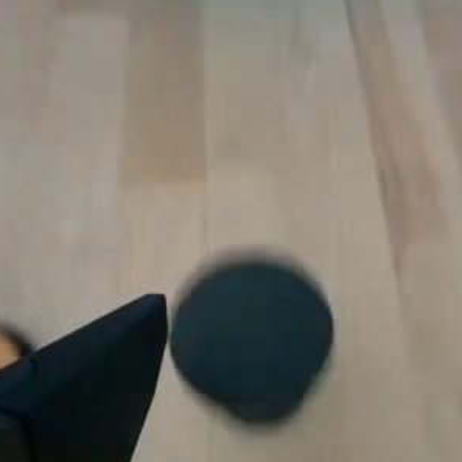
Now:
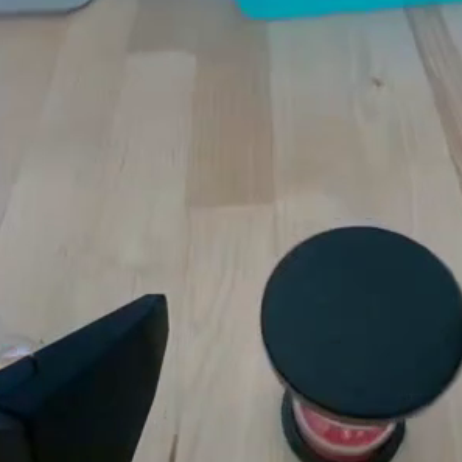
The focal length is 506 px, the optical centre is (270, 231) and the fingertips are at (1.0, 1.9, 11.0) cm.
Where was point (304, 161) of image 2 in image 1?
[233, 138]
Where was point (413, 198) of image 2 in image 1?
[331, 178]
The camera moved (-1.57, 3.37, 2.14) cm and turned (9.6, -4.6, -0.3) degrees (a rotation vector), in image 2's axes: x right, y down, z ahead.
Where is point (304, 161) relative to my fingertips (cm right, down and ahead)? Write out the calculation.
In image 1: (233, 138)
Lens distortion: small
Corrected for the turn = (233, 138) rotated by (-9.6, 4.6, 0.3) degrees = (274, 224)
Shift in y = 224 - 161 = 63 px
Pixels from centre = 224 - 231 = -7 px
Depth = (focal length · move down - pixels from centre · move ahead) / shift = (506 · 3.37 - (-7) · 2.14) / 63 = (1705.22 - (-14.98)) / 63 = 1720.2 / 63 = 27.3 cm
Right of the camera = (x - centre x) · depth / focal length = (304 - 270) · 27.3 / 506 = 1.8 cm
Down from the camera = (y - centre y) · depth / focal length = (161 - 231) · 27.3 / 506 = -3.8 cm
From the fingertips = (right, down, depth) - fingertips = (1.8, -3.8, 27.3) - (1.0, 1.9, 11.0) = (0.8, -5.7, 16.3) cm
Between the fingers? no
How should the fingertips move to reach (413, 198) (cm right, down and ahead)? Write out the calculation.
In image 1: (331, 178)
Lens distortion: small
Corrected for the turn = (331, 178) rotated by (-9.6, 4.6, 0.3) degrees = (373, 263)
Shift in y = 263 - 198 = 65 px
Pixels from centre = 263 - 231 = 32 px
Depth = (focal length · move down - pixels from centre · move ahead) / shift = (506 · 3.37 - 32 · 2.14) / 65 = (1705.22 - 68.48) / 65 = 1636.74 / 65 = 25.2 cm
Right of the camera = (x - centre x) · depth / focal length = (413 - 270) · 25.2 / 506 = 7.1 cm
Down from the camera = (y - centre y) · depth / focal length = (198 - 231) · 25.2 / 506 = -1.6 cm
From the fingertips = (right, down, depth) - fingertips = (7.1, -1.6, 25.2) - (1.0, 1.9, 11.0) = (6.1, -3.5, 14.2) cm
Between the fingers? no
